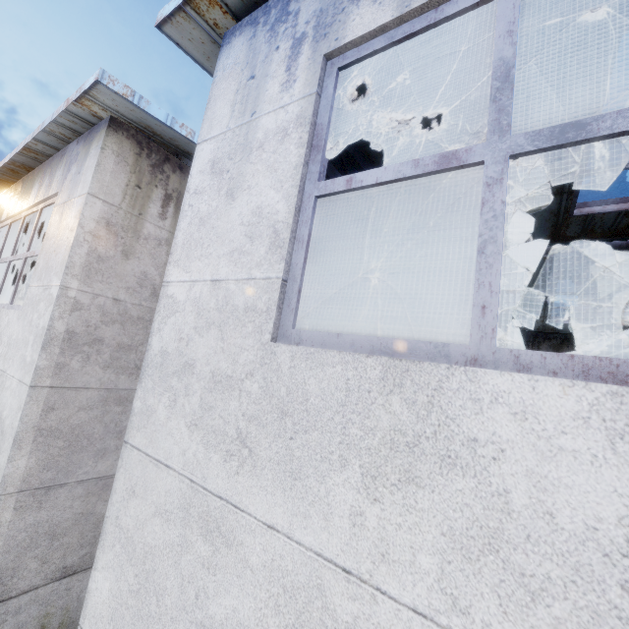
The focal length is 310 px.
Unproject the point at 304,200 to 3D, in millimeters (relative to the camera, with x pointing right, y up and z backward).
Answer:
(-70, 779, -2139)

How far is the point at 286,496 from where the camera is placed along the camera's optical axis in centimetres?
164

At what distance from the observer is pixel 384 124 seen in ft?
14.2

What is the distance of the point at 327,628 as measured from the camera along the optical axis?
4.54 ft

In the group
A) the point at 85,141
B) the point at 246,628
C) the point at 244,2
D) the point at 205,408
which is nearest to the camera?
the point at 246,628

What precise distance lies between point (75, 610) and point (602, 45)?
9.43m

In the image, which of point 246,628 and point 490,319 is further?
point 246,628

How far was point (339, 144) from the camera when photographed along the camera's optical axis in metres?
4.48

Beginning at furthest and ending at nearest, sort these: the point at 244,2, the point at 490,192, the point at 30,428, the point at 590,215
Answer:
1. the point at 590,215
2. the point at 30,428
3. the point at 244,2
4. the point at 490,192

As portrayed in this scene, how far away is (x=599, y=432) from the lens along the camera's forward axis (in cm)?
105

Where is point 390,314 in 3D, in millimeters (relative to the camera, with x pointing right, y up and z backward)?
(1633, 11, -6742)

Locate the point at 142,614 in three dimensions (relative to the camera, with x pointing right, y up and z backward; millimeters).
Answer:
(-1116, -1943, -2035)

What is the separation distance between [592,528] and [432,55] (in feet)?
13.3

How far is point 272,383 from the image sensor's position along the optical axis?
1859 millimetres

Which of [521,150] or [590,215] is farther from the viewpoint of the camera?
[590,215]

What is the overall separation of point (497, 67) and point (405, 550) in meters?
2.30

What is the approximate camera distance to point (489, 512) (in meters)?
1.16

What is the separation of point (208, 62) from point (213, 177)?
6.40ft

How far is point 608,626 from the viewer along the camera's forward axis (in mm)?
942

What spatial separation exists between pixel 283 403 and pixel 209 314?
96cm

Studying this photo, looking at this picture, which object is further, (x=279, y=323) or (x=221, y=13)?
(x=221, y=13)

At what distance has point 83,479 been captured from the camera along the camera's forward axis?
4625 mm

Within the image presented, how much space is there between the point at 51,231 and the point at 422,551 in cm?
645
